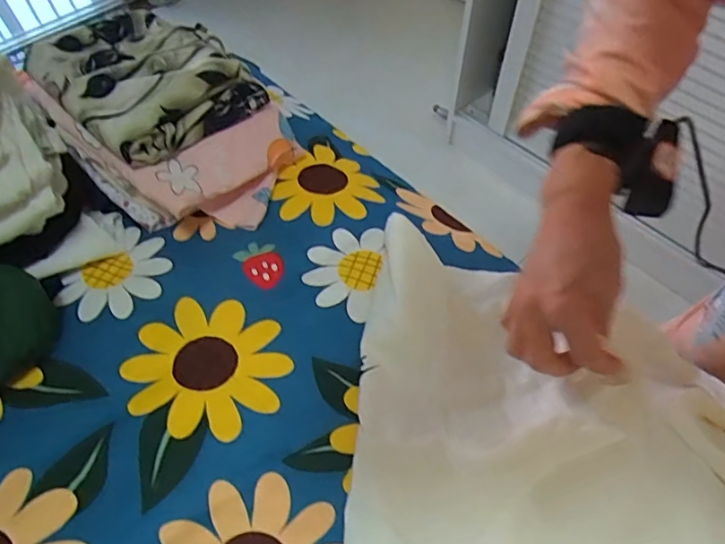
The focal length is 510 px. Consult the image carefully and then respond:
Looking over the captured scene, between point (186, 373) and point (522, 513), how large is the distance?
1.066 feet

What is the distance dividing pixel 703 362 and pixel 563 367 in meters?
0.291

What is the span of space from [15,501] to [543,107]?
1.809ft

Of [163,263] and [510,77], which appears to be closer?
[163,263]

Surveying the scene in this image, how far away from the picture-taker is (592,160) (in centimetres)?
36.6

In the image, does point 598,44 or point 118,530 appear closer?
point 598,44

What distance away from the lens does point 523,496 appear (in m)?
0.396

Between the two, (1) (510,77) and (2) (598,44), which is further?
(1) (510,77)

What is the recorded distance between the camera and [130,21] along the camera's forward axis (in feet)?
2.087

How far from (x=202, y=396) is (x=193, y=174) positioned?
245 mm

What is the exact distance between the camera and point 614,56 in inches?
14.33

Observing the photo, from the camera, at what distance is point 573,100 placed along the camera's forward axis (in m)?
0.381

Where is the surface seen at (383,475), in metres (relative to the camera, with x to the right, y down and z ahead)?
(0.017, 0.164, 0.410)

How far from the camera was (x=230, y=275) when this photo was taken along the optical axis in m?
0.563

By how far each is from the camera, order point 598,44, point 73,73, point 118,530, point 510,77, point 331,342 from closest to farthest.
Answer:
1. point 598,44
2. point 118,530
3. point 331,342
4. point 73,73
5. point 510,77

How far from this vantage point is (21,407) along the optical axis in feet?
1.618

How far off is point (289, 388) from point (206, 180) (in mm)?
245

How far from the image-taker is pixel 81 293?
22.22 inches

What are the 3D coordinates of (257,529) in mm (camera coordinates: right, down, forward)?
(-88, 215, 421)

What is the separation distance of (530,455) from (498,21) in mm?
1146

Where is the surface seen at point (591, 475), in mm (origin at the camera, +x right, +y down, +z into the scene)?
(180, 160, 403)

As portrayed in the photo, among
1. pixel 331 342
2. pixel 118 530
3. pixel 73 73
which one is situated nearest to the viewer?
pixel 118 530

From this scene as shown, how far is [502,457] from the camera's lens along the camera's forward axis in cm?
39.7
